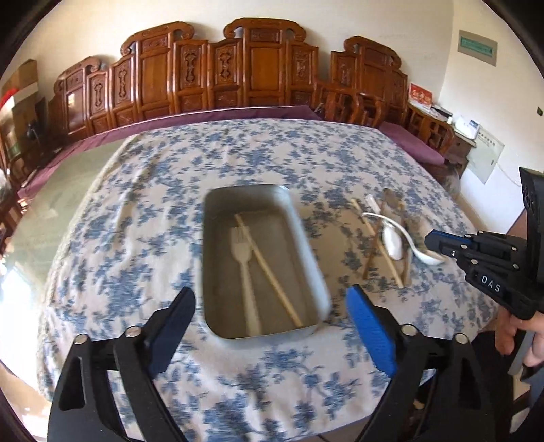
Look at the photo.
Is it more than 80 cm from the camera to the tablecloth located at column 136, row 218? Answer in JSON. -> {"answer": false}
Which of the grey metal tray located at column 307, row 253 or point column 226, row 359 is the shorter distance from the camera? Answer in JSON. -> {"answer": "point column 226, row 359"}
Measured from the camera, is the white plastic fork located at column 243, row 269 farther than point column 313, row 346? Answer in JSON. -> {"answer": true}
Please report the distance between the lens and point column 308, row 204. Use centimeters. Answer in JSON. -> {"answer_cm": 36.4}
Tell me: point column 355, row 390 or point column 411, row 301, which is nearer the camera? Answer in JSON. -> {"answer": "point column 355, row 390"}
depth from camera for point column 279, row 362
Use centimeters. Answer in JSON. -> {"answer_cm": 19.2}
